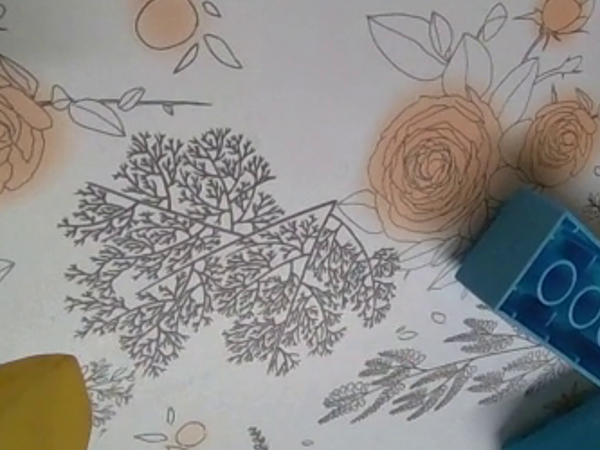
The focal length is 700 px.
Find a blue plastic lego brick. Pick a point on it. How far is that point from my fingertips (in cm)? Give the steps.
Where the fingertips would meet: pixel (396, 381), depth ≈ 9.4 cm
Blue plastic lego brick: pixel (539, 267), depth ≈ 18.3 cm
Ahead = object depth − fingertip depth = 18.3 − 9.4 = 8.9 cm
Right of the fingertips ≈ 3.9 cm
Down from the fingertips ≈ 0.3 cm
Total distance = √(ahead² + right² + down²) = √(8.9² + 3.9² + 0.3²) = 9.7 cm
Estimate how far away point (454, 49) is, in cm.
17.7
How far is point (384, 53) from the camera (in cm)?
16.8
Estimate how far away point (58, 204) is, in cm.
14.3
